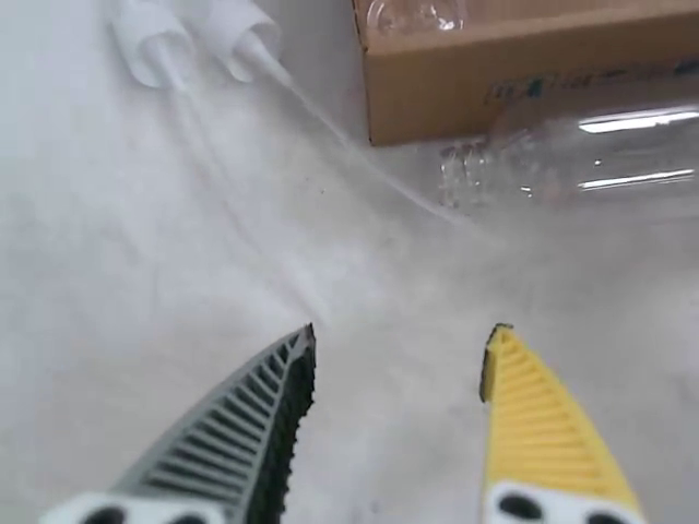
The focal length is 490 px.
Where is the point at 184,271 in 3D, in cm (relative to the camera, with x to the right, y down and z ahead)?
(-6.2, 0.3, 18.1)

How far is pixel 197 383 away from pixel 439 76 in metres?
0.13

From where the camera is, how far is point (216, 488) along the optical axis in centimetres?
7.8

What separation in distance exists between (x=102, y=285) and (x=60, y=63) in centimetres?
10.4

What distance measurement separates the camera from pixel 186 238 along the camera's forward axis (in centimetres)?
18.5

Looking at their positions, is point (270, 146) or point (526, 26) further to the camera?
point (270, 146)

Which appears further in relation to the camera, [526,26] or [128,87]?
[128,87]

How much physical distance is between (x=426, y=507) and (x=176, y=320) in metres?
0.10

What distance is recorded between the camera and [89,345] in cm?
17.7

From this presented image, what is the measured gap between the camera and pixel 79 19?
0.22 meters

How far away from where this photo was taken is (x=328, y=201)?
183 mm

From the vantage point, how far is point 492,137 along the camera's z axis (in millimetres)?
180

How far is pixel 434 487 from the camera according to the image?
154 millimetres

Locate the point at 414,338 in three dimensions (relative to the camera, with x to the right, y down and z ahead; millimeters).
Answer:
(21, 25, 166)

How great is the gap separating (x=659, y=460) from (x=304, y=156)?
15.5cm

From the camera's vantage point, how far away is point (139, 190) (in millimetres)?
192
